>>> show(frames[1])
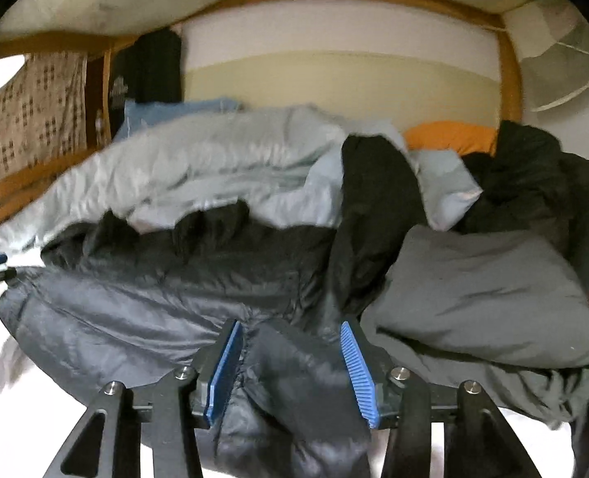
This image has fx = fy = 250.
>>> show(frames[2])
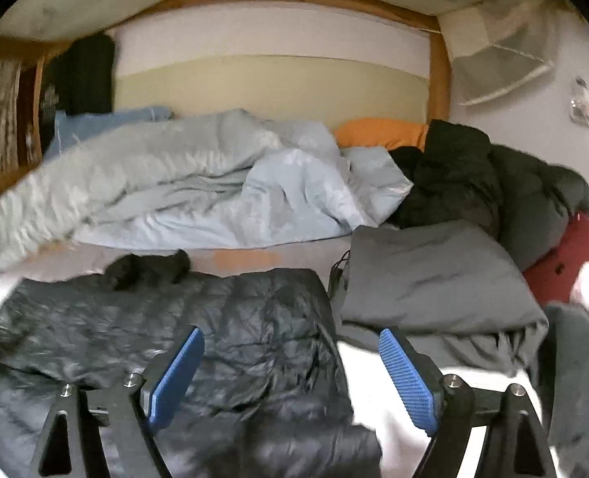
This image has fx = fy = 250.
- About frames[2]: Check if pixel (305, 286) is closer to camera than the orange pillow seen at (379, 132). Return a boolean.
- True
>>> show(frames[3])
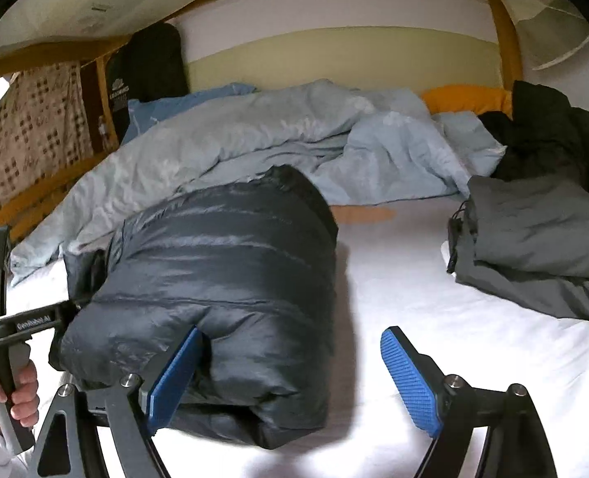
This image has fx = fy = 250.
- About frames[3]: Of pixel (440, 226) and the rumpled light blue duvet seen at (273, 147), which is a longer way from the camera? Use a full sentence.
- The rumpled light blue duvet seen at (273, 147) is the more distant one.
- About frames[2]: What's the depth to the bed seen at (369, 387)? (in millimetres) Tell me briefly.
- 226 millimeters or so.
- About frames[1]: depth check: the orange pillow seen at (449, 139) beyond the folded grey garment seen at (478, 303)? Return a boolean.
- True
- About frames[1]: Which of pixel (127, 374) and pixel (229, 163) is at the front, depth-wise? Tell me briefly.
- Pixel (127, 374) is closer to the camera.
